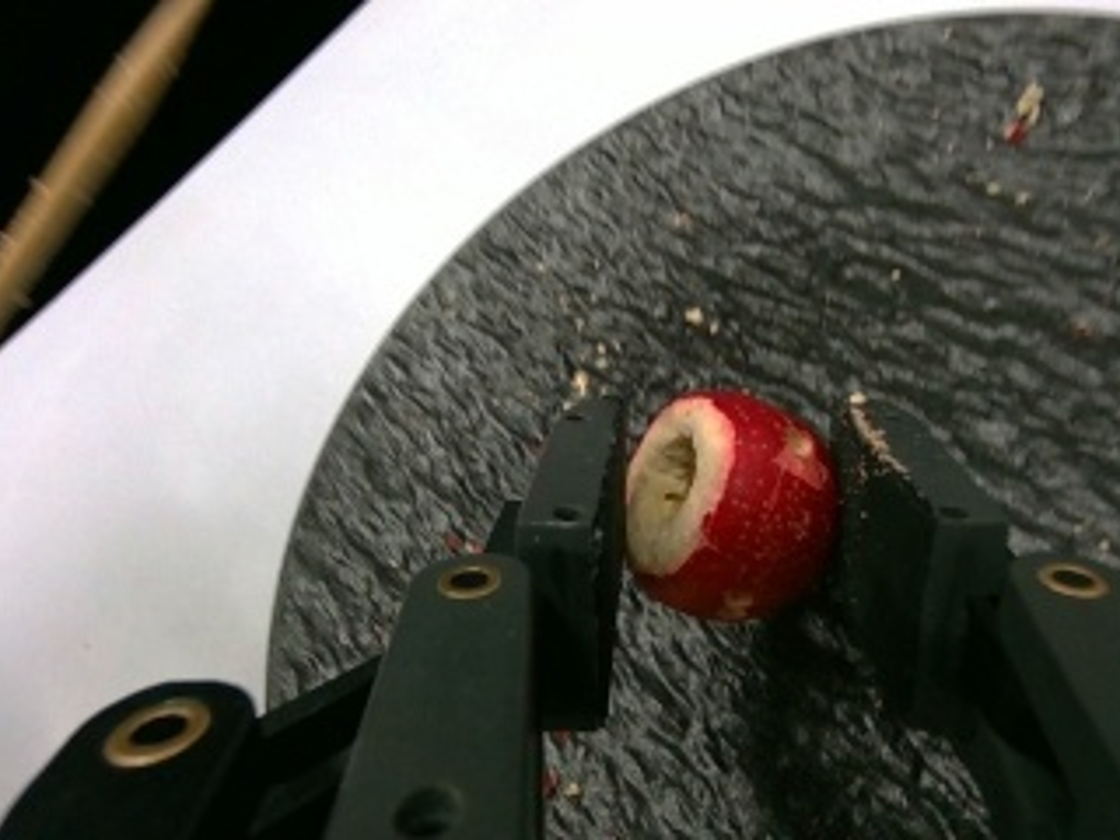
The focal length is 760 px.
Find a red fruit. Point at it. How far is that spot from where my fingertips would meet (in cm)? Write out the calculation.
Where the fingertips would meet: pixel (737, 464), depth ≈ 11.2 cm
Red fruit: pixel (733, 488), depth ≈ 9.1 cm
Forward = object depth - fingertip depth = 9.1 - 11.2 = -2.1 cm
Right of the fingertips ≈ -0.2 cm
Down from the fingertips ≈ 0.2 cm
Distance = sqrt(forward^2 + right^2 + down^2) = sqrt((-2.1)^2 + (-0.2)^2 + 0.2^2) = 2.1 cm
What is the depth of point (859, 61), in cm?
17.2
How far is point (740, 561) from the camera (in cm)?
9.1
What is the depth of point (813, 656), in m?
0.117
